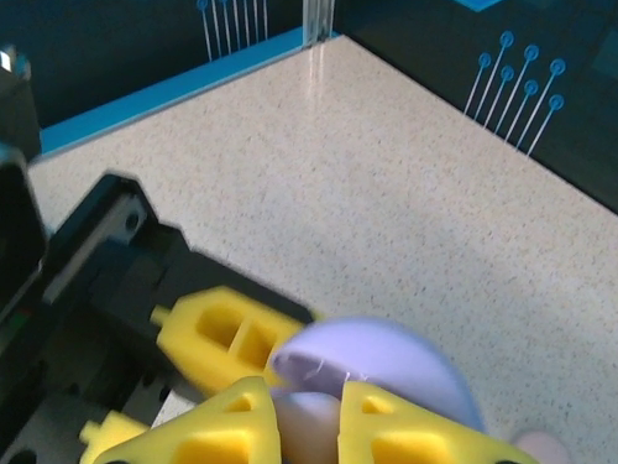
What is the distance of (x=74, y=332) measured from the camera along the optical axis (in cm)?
11.6

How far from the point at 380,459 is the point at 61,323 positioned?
8.0 centimetres

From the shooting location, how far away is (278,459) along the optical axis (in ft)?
0.212

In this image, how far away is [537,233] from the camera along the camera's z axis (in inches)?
22.59

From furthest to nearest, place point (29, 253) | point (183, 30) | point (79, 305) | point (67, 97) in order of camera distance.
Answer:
point (183, 30) → point (67, 97) → point (79, 305) → point (29, 253)

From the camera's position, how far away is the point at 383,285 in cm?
52.1

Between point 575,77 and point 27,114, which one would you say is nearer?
point 27,114

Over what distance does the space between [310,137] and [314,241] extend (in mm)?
177

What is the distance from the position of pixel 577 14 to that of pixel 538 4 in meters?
0.048

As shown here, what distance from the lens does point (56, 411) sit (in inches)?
4.08

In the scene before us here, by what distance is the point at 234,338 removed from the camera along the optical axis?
123 millimetres

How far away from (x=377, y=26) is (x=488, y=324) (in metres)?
0.510

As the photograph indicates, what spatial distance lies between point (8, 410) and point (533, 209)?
604mm

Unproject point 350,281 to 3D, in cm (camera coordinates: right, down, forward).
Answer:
(4.4, 5.3, 52.3)

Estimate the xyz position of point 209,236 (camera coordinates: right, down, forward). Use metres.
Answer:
(-0.114, 0.006, 0.553)

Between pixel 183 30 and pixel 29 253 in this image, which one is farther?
pixel 183 30

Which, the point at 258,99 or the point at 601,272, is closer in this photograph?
the point at 601,272

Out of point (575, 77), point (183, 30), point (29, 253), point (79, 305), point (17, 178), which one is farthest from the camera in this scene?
point (183, 30)

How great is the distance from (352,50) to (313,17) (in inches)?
4.09

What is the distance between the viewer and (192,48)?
747 mm

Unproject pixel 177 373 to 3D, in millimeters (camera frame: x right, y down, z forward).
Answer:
(-35, 37, 127)

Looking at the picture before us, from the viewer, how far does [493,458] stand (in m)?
0.064

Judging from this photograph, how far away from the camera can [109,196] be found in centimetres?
13.7
